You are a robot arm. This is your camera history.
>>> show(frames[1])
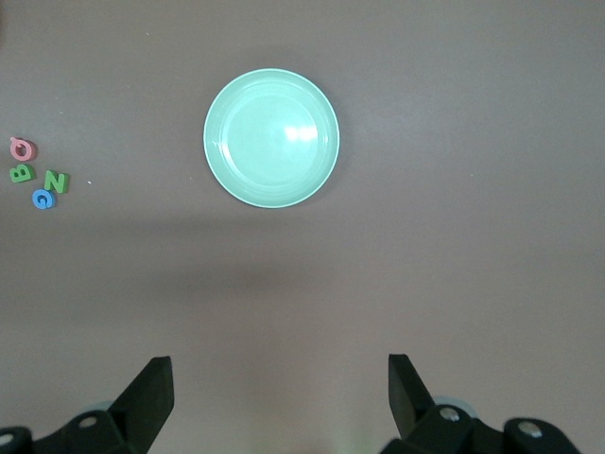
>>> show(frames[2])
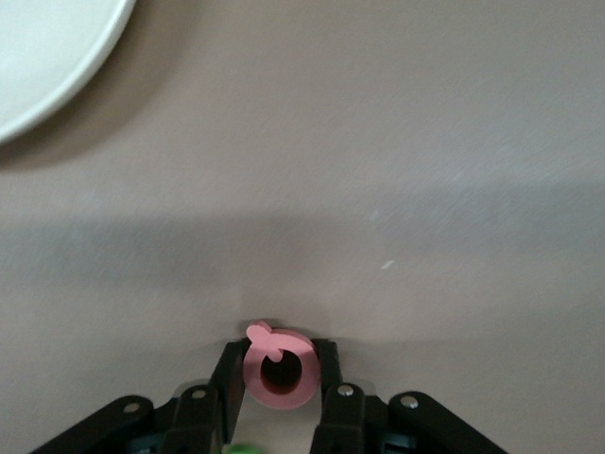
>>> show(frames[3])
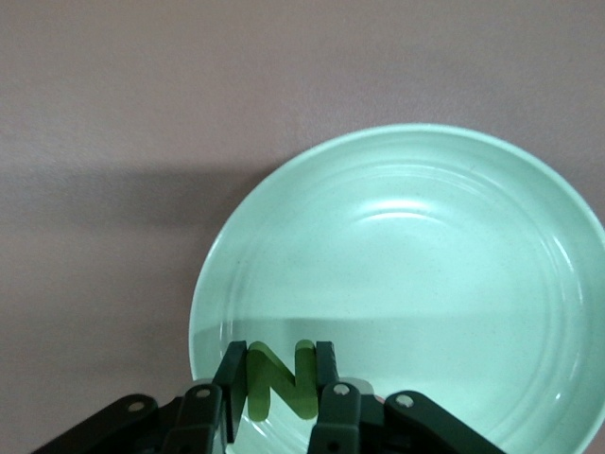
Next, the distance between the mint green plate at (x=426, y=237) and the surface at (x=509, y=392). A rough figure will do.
Approx. 4 inches.
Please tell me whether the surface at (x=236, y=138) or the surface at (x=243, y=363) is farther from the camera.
The surface at (x=236, y=138).
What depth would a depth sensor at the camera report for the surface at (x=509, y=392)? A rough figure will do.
Approx. 7 inches.
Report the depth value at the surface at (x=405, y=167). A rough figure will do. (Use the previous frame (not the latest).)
Approx. 6 inches.
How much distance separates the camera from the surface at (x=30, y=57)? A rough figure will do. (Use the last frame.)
Approx. 7 inches.
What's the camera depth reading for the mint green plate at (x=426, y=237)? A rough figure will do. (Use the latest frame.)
Approx. 7 inches.
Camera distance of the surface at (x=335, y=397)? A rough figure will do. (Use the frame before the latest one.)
Approx. 4 inches.
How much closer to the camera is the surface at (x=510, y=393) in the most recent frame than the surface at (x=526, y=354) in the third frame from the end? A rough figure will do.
16 inches.
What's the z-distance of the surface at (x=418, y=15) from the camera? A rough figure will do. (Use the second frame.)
Approx. 6 inches.
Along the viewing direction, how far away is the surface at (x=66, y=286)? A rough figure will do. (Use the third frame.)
Approx. 7 inches.
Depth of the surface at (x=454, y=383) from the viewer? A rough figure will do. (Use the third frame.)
Approx. 8 inches.
